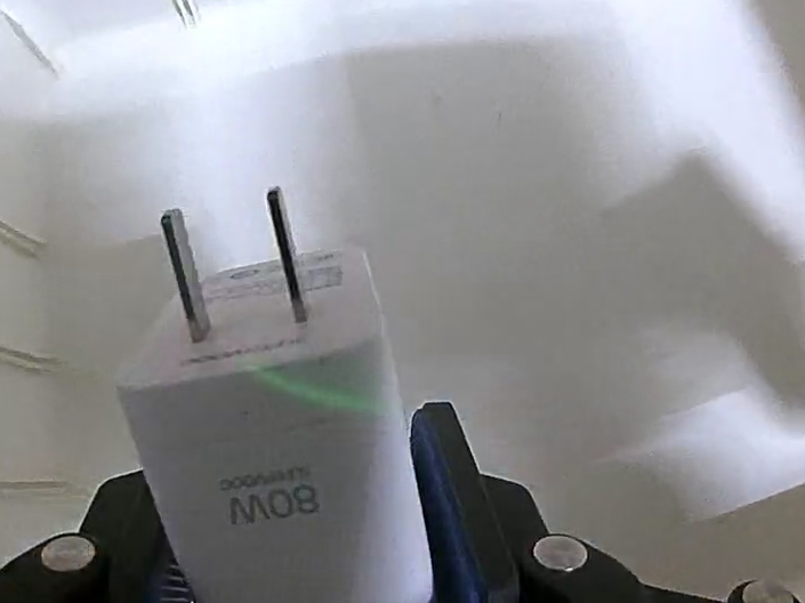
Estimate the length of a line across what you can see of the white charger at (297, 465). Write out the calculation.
Physical size ≈ 2.8 cm
Edges: (156, 502), (408, 436)
Size in the image = √((408 − 156)² + (502 − 436)²) = 260 px
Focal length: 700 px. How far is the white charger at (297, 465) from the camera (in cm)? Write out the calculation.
Depth = focal length × physical size / size in the image = 700 × 2.8 / 260 = 7.5 cm
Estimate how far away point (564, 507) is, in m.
0.174
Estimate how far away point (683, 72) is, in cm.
20.9
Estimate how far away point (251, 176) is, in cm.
21.3
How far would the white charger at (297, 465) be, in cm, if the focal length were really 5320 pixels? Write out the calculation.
Depth = focal length × physical size / size in the image = 5320 × 2.8 / 260 = 57.3 cm
